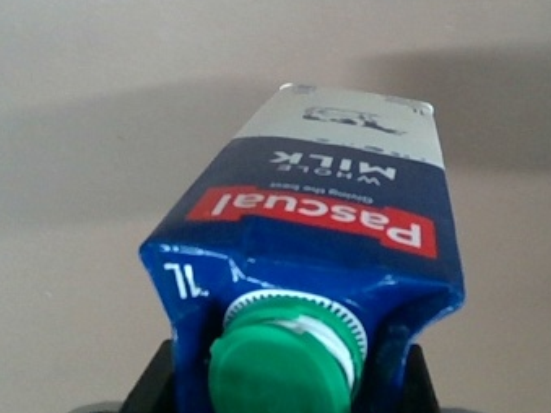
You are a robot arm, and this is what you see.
**Question:** Taking depth into account, what's the distance between the spot at pixel (441, 348) and the spot at pixel (304, 150)?
**Answer:** Just about 0.363 meters.

**Question:** Determine the distance from the spot at pixel (397, 176) to the spot at pixel (473, 327).
**Answer:** Around 0.353 meters.

**Question:** Say the depth of the spot at pixel (397, 176).
**Answer:** About 0.170 meters.

**Question:** Report the point-to-point distance between the spot at pixel (524, 231) and the spot at pixel (251, 220).
**Answer:** My estimate is 0.357 meters.

**Question:** Does the spot at pixel (473, 327) appear deeper in the image than the spot at pixel (181, 361)? Answer yes or no.
**Answer:** yes

